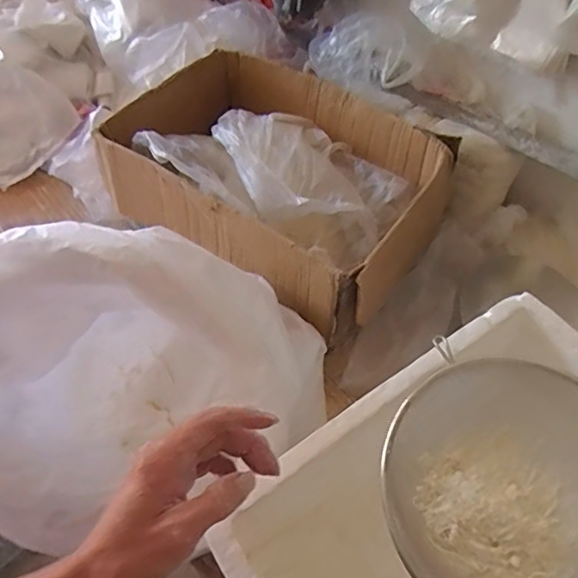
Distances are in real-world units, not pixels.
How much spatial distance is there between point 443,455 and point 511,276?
441mm

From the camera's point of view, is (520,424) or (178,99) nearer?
(520,424)

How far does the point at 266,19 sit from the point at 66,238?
727mm

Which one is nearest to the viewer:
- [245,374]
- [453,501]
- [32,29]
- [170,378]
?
[453,501]

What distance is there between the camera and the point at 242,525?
25.73 inches

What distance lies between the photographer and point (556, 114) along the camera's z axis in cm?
90.1

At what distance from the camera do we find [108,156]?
2.846 ft

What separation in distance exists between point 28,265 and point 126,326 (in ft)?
0.958

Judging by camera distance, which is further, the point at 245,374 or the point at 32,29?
the point at 32,29

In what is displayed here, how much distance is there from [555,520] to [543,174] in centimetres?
68.0

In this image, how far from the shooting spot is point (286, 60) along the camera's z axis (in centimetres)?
111.5

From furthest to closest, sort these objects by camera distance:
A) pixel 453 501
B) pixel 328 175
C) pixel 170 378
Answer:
pixel 328 175
pixel 170 378
pixel 453 501

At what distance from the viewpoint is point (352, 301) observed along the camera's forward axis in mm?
789

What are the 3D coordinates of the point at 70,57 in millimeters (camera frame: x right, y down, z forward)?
(-452, -482, 1145)

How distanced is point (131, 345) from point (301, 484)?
0.346 meters

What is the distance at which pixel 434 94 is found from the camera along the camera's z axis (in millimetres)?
1008

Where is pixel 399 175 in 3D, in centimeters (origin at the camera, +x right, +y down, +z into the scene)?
(19.4, -19.9, 97.1)

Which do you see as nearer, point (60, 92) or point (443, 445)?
point (443, 445)

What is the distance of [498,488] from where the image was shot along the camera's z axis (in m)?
0.503

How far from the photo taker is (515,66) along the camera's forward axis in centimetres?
86.5

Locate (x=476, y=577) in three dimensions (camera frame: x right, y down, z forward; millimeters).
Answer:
(156, 239, 480)

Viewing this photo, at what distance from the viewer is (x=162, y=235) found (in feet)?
2.102

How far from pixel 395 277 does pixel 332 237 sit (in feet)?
0.439
